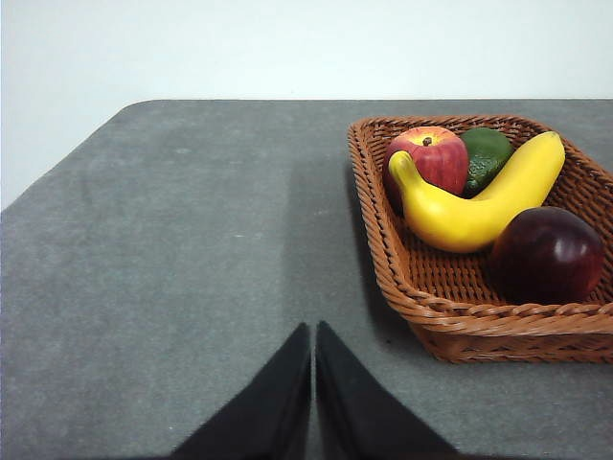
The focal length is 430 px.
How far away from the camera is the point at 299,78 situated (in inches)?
26.44

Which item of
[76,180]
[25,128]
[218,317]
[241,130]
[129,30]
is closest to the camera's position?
[218,317]

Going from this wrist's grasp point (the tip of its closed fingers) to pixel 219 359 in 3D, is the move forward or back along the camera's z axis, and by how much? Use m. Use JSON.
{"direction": "forward", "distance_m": 0.135}

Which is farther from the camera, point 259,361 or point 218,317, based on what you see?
point 218,317

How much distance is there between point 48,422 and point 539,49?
745 millimetres

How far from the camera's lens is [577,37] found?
65.1cm

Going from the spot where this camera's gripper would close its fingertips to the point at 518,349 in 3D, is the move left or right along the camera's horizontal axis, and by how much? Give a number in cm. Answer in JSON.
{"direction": "right", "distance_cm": 11.2}

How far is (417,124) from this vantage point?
1.448 ft

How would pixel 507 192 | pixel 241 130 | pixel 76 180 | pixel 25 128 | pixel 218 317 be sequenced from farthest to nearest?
1. pixel 25 128
2. pixel 241 130
3. pixel 76 180
4. pixel 507 192
5. pixel 218 317

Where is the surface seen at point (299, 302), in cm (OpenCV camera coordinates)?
(-1.0, 5.0, 30.0)

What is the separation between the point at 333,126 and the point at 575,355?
42.1 centimetres

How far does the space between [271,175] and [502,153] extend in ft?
0.74

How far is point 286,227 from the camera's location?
378 millimetres

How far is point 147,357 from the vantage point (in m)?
0.26

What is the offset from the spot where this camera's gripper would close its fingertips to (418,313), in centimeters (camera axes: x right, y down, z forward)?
(4.9, 1.1, 8.7)

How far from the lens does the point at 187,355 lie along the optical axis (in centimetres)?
26.1

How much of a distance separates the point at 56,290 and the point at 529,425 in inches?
12.14

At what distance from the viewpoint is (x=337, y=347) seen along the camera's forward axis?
10.5 cm

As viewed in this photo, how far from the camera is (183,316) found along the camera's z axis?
0.29 meters

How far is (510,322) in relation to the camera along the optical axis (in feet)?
0.67

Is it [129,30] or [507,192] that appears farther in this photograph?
[129,30]

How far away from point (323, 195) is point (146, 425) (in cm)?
26.2

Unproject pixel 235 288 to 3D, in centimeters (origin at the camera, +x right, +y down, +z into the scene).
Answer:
(-5.6, 4.2, 31.1)

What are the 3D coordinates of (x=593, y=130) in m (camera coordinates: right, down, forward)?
(0.373, -0.133, 0.583)

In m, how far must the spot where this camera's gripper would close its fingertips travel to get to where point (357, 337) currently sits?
0.16

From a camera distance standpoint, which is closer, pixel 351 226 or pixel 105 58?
pixel 351 226

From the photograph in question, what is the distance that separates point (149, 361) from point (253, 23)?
1.735ft
